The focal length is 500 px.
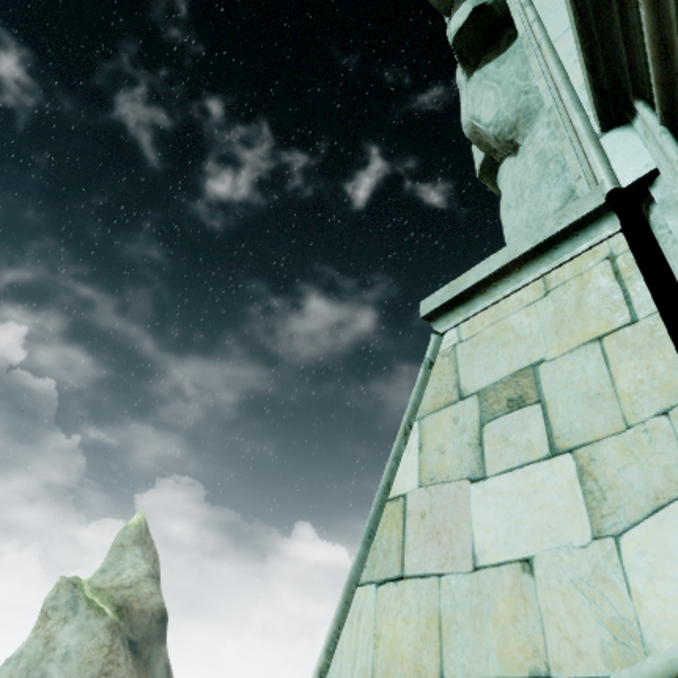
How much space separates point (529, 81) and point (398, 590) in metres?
5.27

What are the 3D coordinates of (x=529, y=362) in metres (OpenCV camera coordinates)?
(0.97, 0.10, 2.63)

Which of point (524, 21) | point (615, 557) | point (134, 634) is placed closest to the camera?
point (615, 557)

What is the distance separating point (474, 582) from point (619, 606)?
627mm

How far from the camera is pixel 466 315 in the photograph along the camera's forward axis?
3.16 metres

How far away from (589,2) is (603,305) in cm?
146

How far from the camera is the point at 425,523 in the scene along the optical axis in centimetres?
273

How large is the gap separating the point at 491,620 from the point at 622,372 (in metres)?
1.15

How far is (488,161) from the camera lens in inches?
301

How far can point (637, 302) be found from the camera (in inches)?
89.5

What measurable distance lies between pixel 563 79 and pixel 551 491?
271cm

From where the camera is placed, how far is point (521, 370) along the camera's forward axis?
2.65 meters

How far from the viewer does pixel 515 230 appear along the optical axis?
5.32 m

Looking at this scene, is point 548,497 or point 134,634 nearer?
point 548,497

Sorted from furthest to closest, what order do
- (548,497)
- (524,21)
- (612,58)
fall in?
1. (524,21)
2. (612,58)
3. (548,497)

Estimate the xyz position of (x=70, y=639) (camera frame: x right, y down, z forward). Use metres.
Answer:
(-18.73, 20.48, 37.52)

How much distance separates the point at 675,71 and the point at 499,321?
1443mm

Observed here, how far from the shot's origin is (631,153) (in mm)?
2574

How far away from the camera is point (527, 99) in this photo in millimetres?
5360

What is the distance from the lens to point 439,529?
2643 mm

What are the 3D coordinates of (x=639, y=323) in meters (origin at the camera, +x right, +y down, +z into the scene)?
(1.30, -0.09, 2.23)

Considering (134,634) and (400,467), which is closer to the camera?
(400,467)

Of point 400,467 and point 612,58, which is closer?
point 612,58
